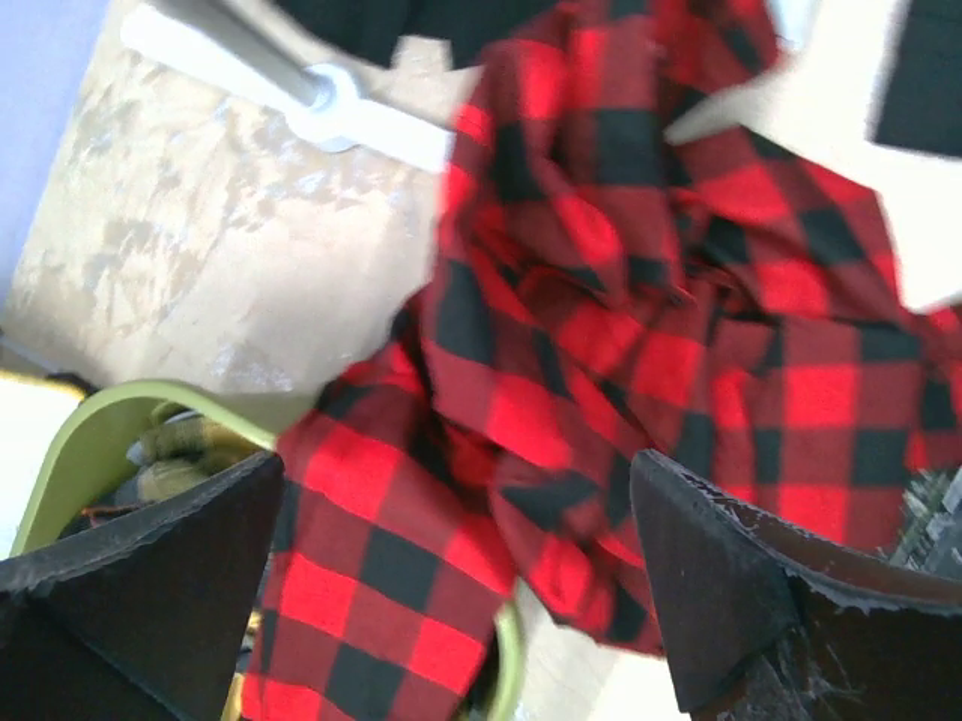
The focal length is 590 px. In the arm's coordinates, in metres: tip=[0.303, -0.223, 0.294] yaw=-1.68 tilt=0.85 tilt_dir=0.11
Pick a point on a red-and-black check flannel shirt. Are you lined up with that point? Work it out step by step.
Red-and-black check flannel shirt: at (636, 292)
Spot straight below the gripper: (528, 420)
Offset right in the image ≈ 0.048 m
Offset up in the image ≈ 0.067 m
Image right, in the arm's axes = (cos(yaw), sin(yaw)) = (cos(-1.68), sin(-1.68)) = (-0.109, -0.994)
Image up, in the arm's axes = (-sin(yaw), cos(yaw)) = (0.994, -0.109)
Move = offset right × image right + offset up × image up = 0.048 × (-0.109, -0.994) + 0.067 × (0.994, -0.109) = (0.061, -0.055) m
New position = tip + move = (0.303, -0.223) + (0.061, -0.055) = (0.364, -0.278) m
Length of the move = √(0.061² + (-0.055)²) = 0.082 m
Lined up (within 0.02 m)? 0.082 ≥ 0.02, so no
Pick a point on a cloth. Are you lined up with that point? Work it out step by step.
Cloth: at (920, 119)
Spot straight below the gripper: (528, 420)
Offset right in the image ≈ 0.226 m
Offset up in the image ≈ 0.182 m
Image right, in the arm's axes = (cos(yaw), sin(yaw)) = (cos(-1.68), sin(-1.68)) = (-0.109, -0.994)
Image up, in the arm's axes = (-sin(yaw), cos(yaw)) = (0.994, -0.109)
Move = offset right × image right + offset up × image up = 0.226 × (-0.109, -0.994) + 0.182 × (0.994, -0.109) = (0.156, -0.244) m
New position = tip + move = (0.303, -0.223) + (0.156, -0.244) = (0.459, -0.467) m
Length of the move = √(0.156² + (-0.244)²) = 0.290 m
Lined up (within 0.02 m)? 0.290 ≥ 0.02, so no
